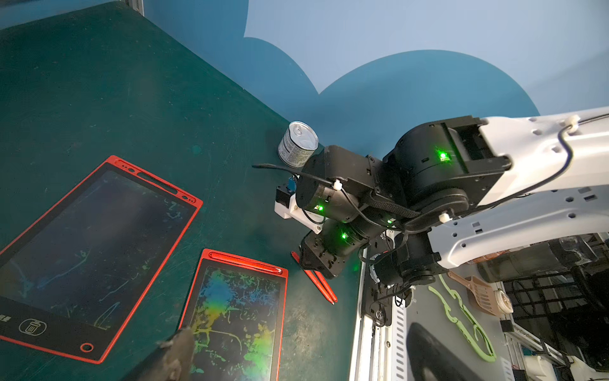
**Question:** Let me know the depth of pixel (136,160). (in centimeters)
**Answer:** 33.2

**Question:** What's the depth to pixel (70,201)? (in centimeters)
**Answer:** 27.3

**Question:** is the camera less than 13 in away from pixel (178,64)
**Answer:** no

